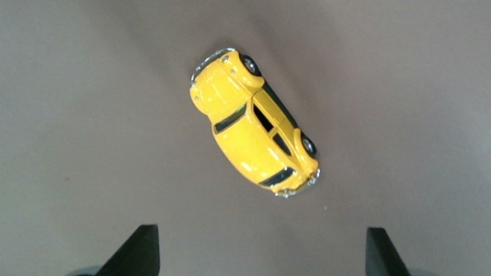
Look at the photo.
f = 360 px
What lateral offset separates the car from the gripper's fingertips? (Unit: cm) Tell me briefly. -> Roughly 0.8 cm left for the car.
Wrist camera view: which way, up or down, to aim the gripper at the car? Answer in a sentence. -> It's up.
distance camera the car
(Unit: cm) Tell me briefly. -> About 21.6 cm.
